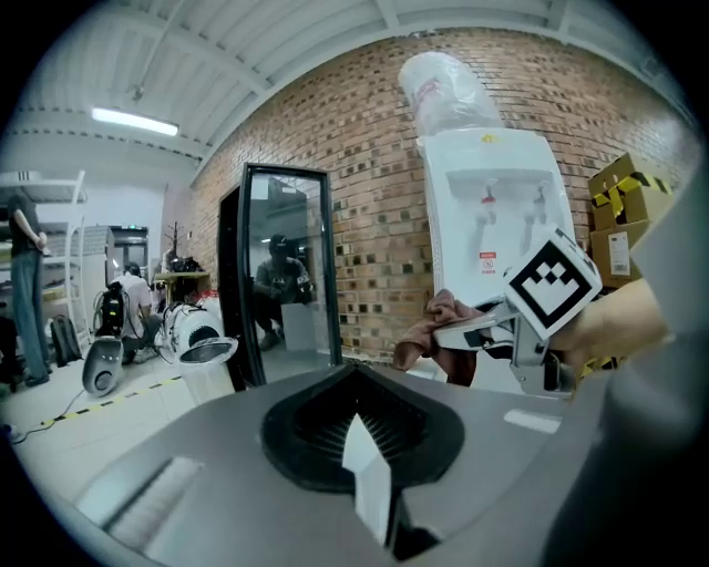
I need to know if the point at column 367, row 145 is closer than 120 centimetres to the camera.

Yes.

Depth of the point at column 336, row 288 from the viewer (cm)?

Approximately 70.3 centimetres.

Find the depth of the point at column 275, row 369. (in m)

Depth: 0.605 metres.

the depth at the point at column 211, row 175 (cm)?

162.8 centimetres.

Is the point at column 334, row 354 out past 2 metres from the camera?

No.

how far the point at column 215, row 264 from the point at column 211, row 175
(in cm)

Somewhere around 132.4 centimetres.

